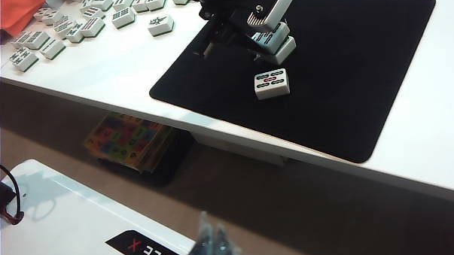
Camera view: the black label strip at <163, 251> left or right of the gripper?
Left!

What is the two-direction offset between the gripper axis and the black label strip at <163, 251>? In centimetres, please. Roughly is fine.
It's 9 centimetres to the left and 26 centimetres down in the gripper's frame.

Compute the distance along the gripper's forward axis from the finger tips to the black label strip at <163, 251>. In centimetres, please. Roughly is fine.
Around 17 centimetres to go.

